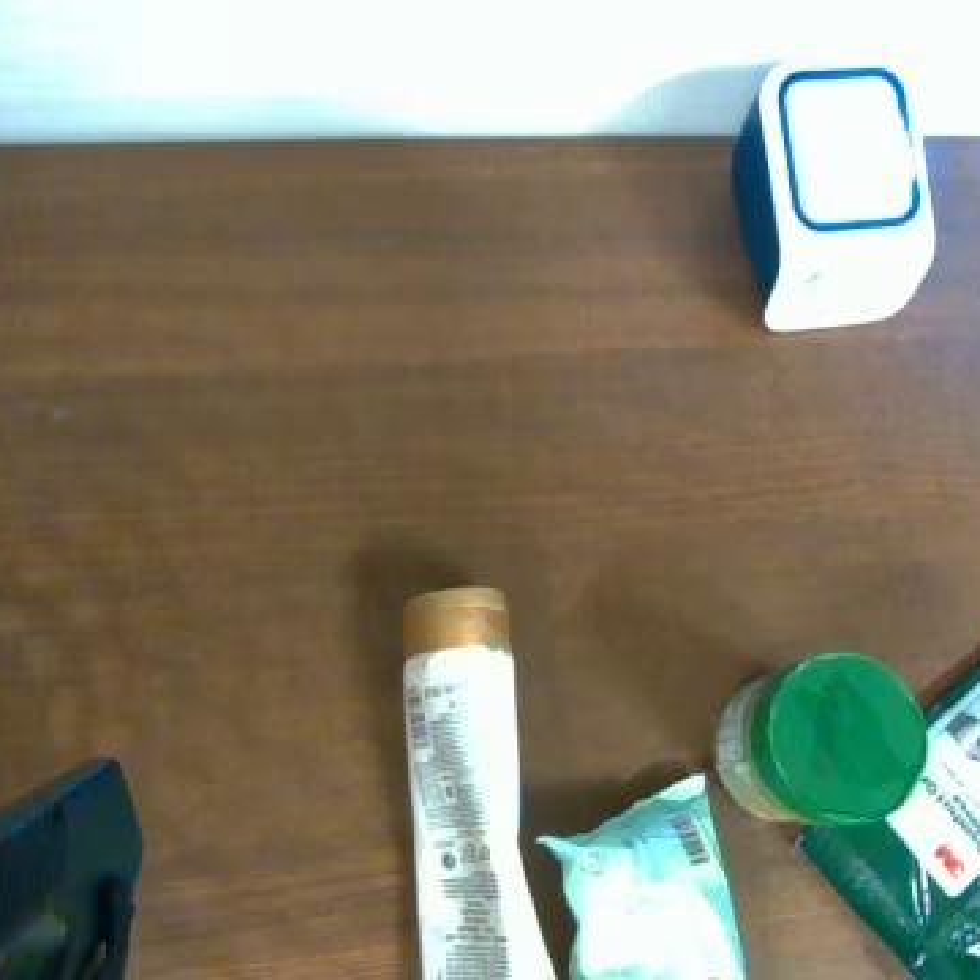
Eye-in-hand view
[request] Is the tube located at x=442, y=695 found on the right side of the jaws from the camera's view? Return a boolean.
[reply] False
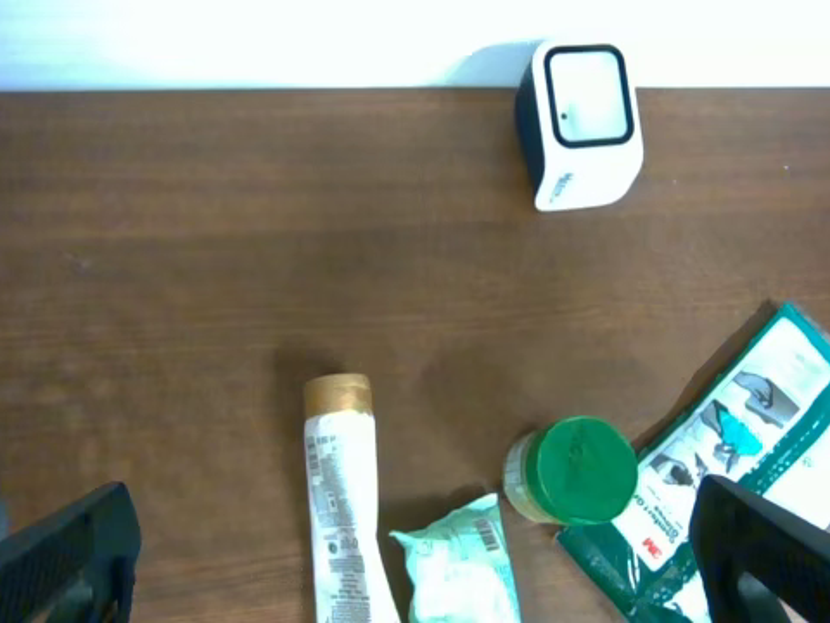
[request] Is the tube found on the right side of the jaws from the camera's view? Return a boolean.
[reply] False
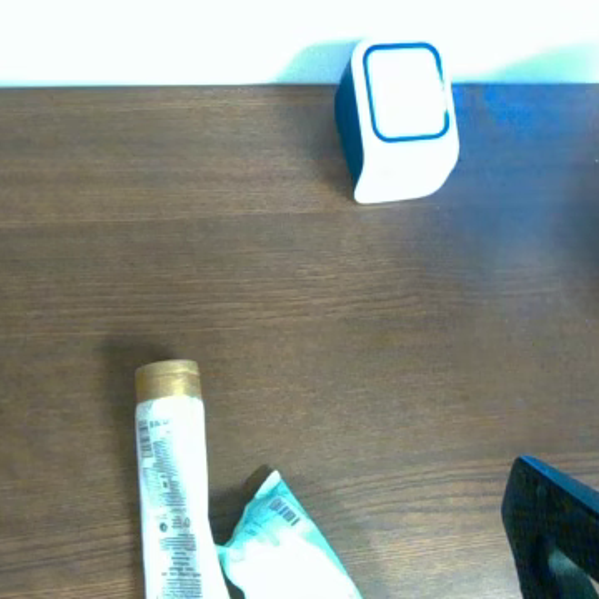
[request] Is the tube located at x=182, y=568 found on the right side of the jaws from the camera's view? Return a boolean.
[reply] False
